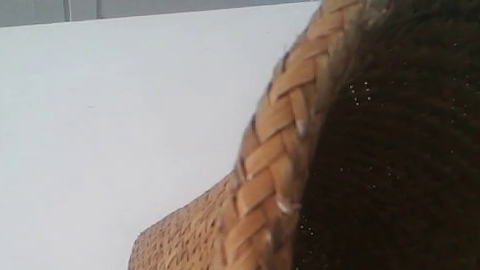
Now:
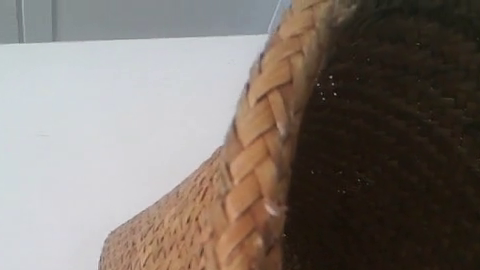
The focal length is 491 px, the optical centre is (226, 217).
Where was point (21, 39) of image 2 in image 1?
[67, 18]
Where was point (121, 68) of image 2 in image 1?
[162, 40]
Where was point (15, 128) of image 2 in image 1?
[65, 101]
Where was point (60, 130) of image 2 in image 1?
[106, 102]
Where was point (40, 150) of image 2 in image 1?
[88, 121]
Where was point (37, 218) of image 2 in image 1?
[88, 184]
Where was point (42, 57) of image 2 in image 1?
[87, 33]
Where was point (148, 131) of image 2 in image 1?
[190, 100]
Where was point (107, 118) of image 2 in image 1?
[150, 89]
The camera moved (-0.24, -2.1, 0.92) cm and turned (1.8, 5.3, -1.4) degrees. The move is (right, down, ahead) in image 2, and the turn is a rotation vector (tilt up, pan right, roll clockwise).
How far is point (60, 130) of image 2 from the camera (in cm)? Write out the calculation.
In image 1: (106, 102)
Lens distortion: small
With the camera's turn undone = (106, 102) rotated by (-1.8, -5.3, 1.4) degrees = (60, 112)
Disparity in y = 112 - 130 = -18 px
Pixels from centre = 112 - 217 = -105 px
Depth = (focal length * move down - pixels from centre * move ahead) / disparity = (491 * (-2.1) - (-105) * 0.92) / (-18) = (-1031.1 - (-96.6)) / (-18) = -934.5 / (-18) = 51.9 cm
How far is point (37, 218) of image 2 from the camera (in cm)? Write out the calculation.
In image 1: (88, 184)
Lens distortion: small
With the camera's turn undone = (88, 184) rotated by (-1.8, -5.3, 1.4) degrees = (39, 195)
Disparity in y = 195 - 218 = -23 px
Pixels from centre = 195 - 217 = -22 px
Depth = (focal length * move down - pixels from centre * move ahead) / disparity = (491 * (-2.1) - (-22) * 0.92) / (-23) = (-1031.1 - (-20.24)) / (-23) = -1010.86 / (-23) = 44.0 cm
